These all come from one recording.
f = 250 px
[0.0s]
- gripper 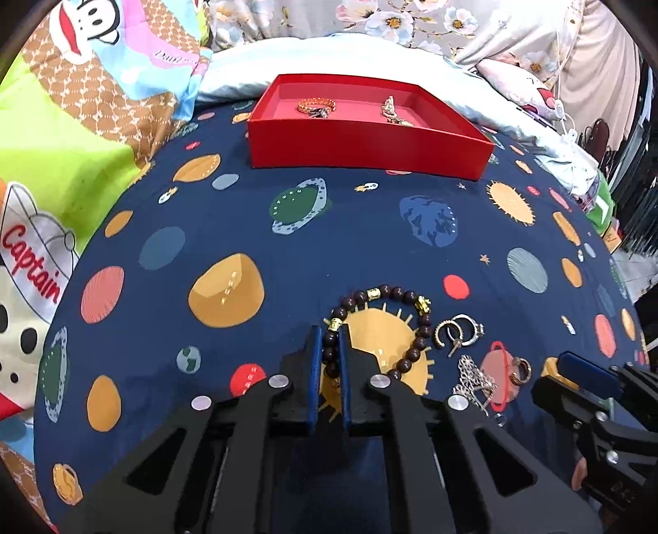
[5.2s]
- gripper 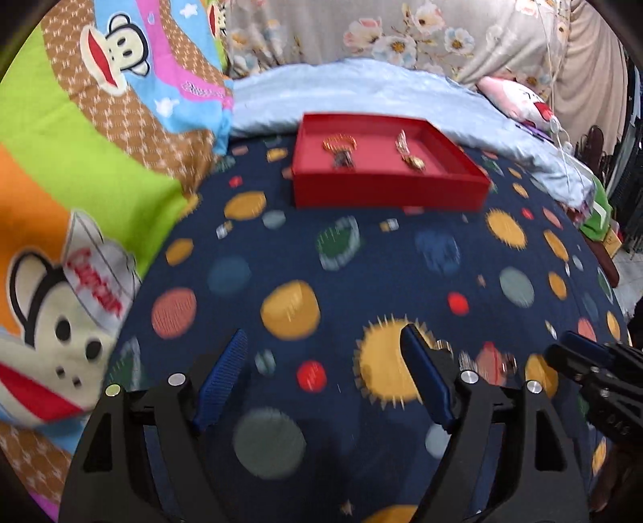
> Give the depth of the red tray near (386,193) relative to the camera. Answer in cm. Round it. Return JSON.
{"answer_cm": 26}
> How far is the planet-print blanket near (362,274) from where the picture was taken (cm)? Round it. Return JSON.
{"answer_cm": 22}
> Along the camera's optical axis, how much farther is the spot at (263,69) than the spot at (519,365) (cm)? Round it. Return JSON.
{"answer_cm": 76}
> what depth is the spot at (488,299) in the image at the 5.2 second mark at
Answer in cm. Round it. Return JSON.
{"answer_cm": 20}
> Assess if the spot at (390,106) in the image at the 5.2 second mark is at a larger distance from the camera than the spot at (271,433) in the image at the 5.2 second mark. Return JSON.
{"answer": true}
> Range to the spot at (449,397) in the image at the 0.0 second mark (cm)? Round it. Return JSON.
{"answer_cm": 7}
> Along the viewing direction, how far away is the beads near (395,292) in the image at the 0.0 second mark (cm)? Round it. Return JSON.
{"answer_cm": 15}
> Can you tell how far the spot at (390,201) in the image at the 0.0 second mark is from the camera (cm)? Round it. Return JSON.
{"answer_cm": 20}
